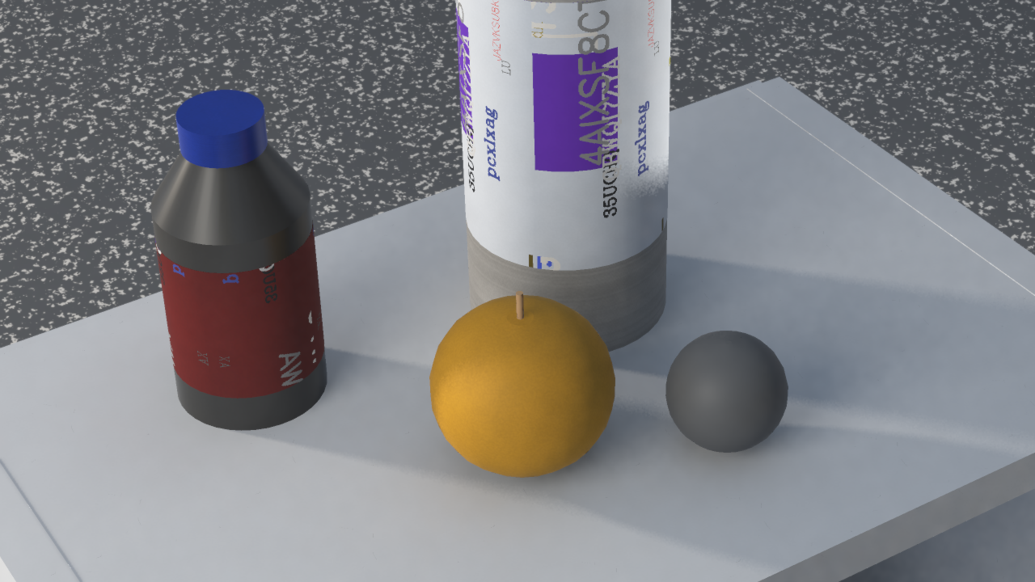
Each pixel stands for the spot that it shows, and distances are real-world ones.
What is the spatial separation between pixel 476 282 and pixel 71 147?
1.36 metres

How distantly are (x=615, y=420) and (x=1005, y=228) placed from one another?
4.092ft

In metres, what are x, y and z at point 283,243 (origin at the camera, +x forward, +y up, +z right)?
(0.775, 0.016, -0.080)

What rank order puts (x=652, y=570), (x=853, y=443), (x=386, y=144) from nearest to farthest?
1. (x=652, y=570)
2. (x=853, y=443)
3. (x=386, y=144)

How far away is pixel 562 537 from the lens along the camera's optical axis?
2.502 ft

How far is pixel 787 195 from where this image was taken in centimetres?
92.8

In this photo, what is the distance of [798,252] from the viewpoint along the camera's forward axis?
0.90m

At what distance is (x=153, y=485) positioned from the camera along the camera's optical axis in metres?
0.79

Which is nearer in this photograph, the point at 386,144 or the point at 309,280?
the point at 309,280

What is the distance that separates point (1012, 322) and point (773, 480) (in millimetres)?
133

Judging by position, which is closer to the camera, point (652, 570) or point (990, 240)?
point (652, 570)

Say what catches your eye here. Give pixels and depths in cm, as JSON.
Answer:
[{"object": "ball", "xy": [726, 391], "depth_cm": 76.9}]

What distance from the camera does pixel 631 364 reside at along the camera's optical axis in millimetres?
839

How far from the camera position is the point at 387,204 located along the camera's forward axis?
204.7cm

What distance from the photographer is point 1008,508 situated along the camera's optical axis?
929 millimetres

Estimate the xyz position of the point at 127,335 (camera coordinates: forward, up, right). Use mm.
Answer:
(861, -17, -149)

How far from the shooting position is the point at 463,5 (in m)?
0.78

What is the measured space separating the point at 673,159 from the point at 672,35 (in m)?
1.35
